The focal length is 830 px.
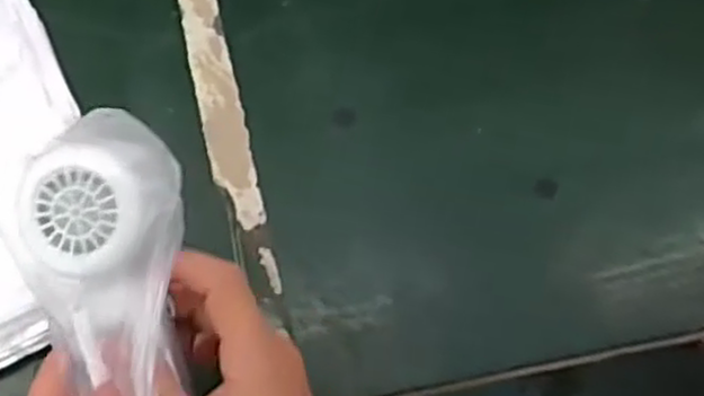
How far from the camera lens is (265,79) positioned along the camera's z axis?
0.55m

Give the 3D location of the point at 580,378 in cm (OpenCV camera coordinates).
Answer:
(30.5, 24.5, 122.4)

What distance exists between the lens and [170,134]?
1.721 ft

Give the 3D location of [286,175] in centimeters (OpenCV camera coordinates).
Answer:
(-4.2, -1.4, 51.8)

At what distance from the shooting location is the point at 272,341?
0.36 m

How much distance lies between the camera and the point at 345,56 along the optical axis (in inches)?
22.17

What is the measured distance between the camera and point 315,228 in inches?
20.05

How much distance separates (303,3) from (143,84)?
0.408ft

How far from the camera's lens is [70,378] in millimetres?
367

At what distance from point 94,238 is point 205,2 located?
0.874 feet

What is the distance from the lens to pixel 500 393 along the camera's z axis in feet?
4.01

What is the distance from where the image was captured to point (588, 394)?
1.22 meters

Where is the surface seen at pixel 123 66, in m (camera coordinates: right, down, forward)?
(-0.154, -0.088, 0.536)

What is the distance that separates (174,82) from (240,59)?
48mm

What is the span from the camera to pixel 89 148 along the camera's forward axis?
33.4 centimetres

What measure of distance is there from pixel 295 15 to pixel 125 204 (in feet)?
0.89
